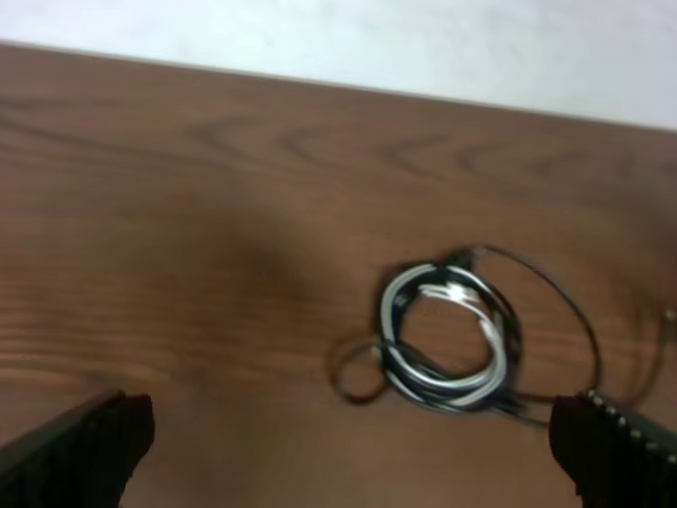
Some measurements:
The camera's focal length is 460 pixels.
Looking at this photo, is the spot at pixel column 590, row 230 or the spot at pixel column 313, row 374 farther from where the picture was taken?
the spot at pixel column 590, row 230
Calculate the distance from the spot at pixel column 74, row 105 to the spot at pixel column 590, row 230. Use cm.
about 56.6 cm
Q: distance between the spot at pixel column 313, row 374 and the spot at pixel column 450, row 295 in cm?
about 14.9 cm
